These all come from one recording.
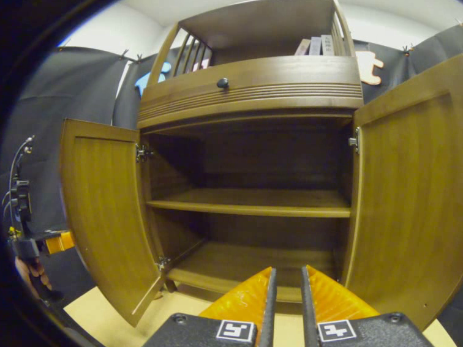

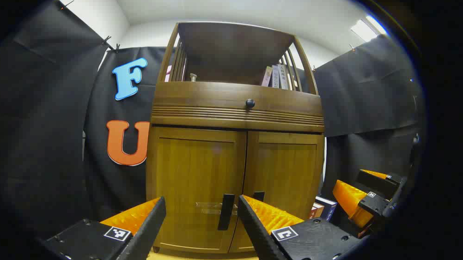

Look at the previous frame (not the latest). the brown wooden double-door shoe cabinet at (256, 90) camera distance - 37.4 cm
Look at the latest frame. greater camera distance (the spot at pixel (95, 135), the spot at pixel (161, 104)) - The spot at pixel (95, 135)
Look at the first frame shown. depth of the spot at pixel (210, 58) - 81.2 cm
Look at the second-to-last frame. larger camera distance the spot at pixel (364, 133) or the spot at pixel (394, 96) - The spot at pixel (364, 133)
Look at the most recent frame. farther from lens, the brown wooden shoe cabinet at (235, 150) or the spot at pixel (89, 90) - The spot at pixel (89, 90)
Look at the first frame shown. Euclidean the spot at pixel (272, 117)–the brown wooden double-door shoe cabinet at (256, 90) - 7.7 cm
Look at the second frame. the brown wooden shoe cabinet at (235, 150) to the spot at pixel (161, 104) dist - 24.5 cm
